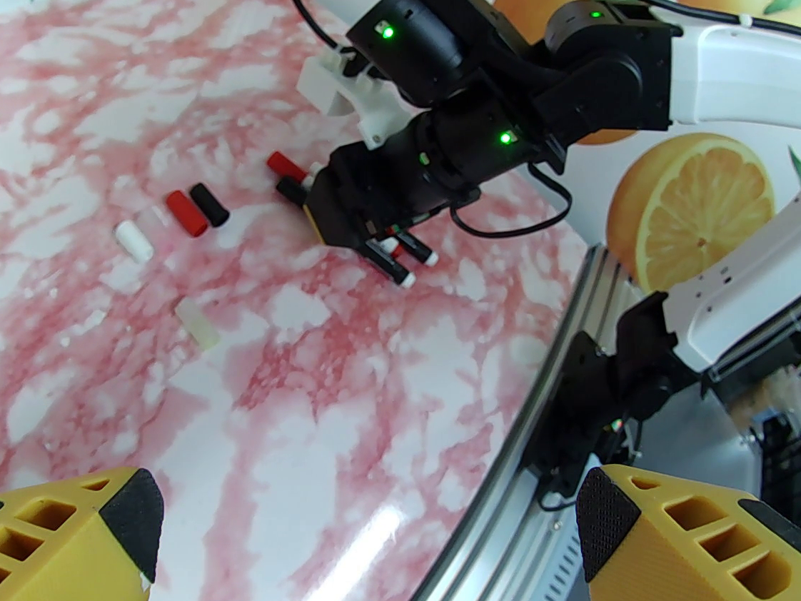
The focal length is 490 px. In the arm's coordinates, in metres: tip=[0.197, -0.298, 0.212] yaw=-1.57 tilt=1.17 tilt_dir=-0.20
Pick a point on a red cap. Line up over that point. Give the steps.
Red cap: at (280, 162)
Going straight down, the gripper lands at: (198, 537)
Offset right in the picture ≈ 0.024 m
Offset up in the picture ≈ 0.308 m
Picture right, in the arm's axes = (cos(yaw), sin(yaw)) = (cos(-1.57), sin(-1.57)) = (0.001, -1.000)
Picture up, in the arm's axes = (-sin(yaw), cos(yaw)) = (1.000, 0.001)
Move = offset right × picture right + offset up × picture up = 0.024 × (0.001, -1.000) + 0.308 × (1.000, 0.001) = (0.308, -0.024) m
New position = tip + move = (0.197, -0.298) + (0.308, -0.024) = (0.505, -0.322) m
Distance to move = √(0.308² + (-0.024)²) = 0.309 m
Already lined up (within 0.02 m)? 0.309 ≥ 0.02, so no
